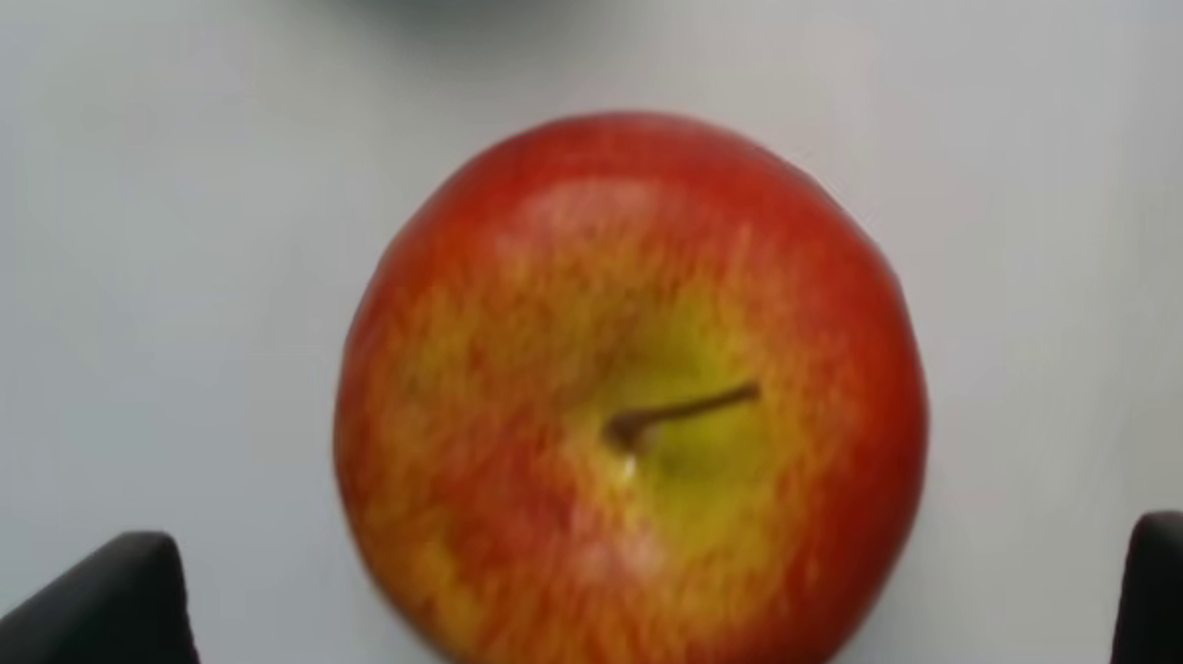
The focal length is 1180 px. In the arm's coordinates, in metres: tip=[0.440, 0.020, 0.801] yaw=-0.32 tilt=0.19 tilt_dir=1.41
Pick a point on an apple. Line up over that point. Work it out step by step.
Apple: at (629, 411)
Going straight down, the gripper lands at: (668, 484)
Offset right in the image ≈ -0.004 m
Offset up in the image ≈ 0.007 m
Image right, in the arm's axes = (cos(yaw), sin(yaw)) = (cos(-0.32), sin(-0.32)) = (0.949, -0.315)
Image up, in the arm's axes = (-sin(yaw), cos(yaw)) = (0.315, 0.949)
Move = offset right × image right + offset up × image up = -0.004 × (0.949, -0.315) + 0.007 × (0.315, 0.949) = (-0.002, 0.008) m
New position = tip + move = (0.440, 0.020) + (-0.002, 0.008) = (0.438, 0.028) m
Distance to move = √((-0.002)² + 0.008²) = 0.008 m
Lined up already (within 0.02 m)? 0.008 < 0.02, so yes
